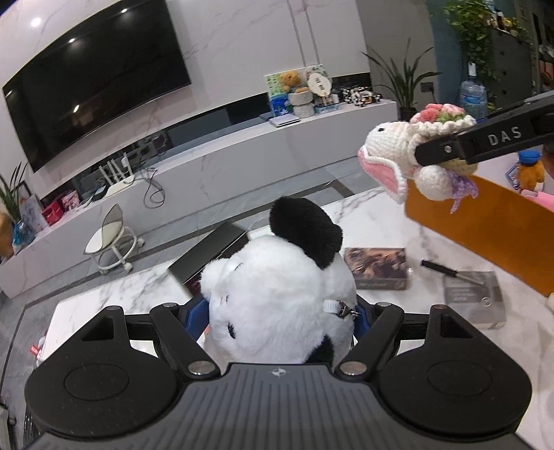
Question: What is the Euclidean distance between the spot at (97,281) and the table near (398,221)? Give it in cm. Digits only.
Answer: 145.6

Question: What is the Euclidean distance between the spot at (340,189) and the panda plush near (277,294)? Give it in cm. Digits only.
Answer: 126.5

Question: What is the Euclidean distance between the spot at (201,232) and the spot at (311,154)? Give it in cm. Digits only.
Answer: 76.9

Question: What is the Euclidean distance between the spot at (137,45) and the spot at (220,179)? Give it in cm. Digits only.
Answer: 93.9

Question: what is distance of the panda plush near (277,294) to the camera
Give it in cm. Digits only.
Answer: 8.7

